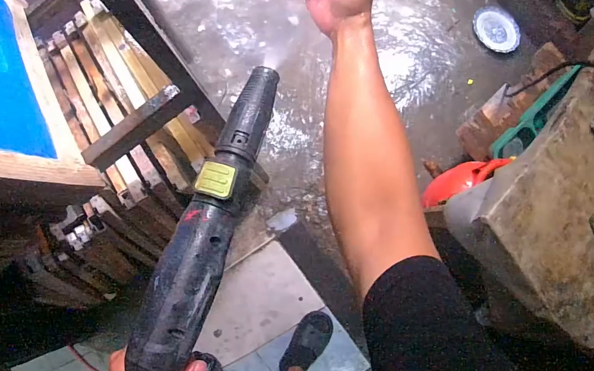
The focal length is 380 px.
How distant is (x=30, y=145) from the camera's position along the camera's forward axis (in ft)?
1.265

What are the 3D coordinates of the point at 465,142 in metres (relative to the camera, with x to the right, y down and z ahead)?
(0.566, -0.124, 1.160)

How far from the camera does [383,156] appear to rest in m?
0.328

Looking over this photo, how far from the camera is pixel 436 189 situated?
112.1 cm

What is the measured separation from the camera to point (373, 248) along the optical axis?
299mm

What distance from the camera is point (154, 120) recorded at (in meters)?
0.524

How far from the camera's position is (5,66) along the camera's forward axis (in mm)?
405

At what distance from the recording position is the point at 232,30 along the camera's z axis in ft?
4.934

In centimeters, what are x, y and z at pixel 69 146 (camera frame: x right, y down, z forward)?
(-32.6, -4.7, 47.0)

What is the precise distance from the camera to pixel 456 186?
1.010 metres

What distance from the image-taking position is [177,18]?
1.550 metres

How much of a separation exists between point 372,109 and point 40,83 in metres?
0.491

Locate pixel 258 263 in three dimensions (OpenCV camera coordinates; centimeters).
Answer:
(-13.3, 28.4, 134.4)
